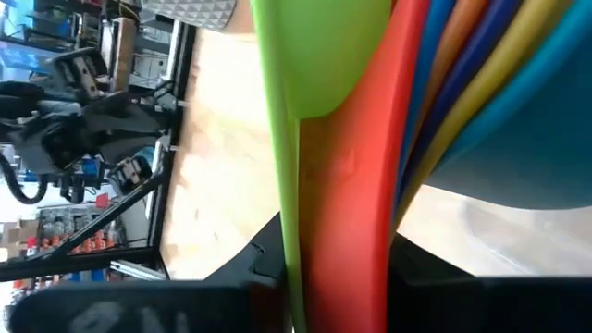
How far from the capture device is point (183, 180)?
674mm

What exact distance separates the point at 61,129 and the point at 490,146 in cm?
42.3

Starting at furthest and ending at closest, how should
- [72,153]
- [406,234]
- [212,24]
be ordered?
[212,24]
[72,153]
[406,234]

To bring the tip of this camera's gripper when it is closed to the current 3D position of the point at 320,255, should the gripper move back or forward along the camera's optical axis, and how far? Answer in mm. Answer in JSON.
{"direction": "back", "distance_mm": 44}

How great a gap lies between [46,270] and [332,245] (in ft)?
2.791

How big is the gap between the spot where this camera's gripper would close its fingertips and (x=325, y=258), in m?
0.046

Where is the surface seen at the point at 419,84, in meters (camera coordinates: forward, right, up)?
(0.056, 0.024, 0.015)

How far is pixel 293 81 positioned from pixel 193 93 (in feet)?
2.096

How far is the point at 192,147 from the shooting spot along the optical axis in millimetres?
635

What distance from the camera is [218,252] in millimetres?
505

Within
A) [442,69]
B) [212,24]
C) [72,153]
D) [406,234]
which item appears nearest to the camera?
[442,69]

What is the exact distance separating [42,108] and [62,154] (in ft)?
0.228

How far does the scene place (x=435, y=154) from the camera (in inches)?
2.39

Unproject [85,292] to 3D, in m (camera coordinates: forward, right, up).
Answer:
(0.034, -0.024, -0.015)

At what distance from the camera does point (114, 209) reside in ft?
2.308

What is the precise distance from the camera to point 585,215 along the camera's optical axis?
0.154m

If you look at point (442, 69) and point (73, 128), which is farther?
point (73, 128)

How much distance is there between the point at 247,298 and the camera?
1.36 inches

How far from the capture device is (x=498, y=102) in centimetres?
5.9

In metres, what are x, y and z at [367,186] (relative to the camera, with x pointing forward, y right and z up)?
(0.055, 0.013, -0.004)

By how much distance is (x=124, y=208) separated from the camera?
71.5 cm

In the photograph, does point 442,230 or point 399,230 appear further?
point 399,230

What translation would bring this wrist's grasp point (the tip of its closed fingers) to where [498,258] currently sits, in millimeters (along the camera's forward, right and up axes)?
(74, 115, -38)

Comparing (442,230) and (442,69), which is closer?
(442,69)

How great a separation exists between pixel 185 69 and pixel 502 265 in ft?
2.214

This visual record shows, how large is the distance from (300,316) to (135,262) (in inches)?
32.93

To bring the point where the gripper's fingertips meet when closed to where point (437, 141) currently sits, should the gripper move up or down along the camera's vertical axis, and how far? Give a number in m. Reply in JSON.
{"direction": "up", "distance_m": 0.024}
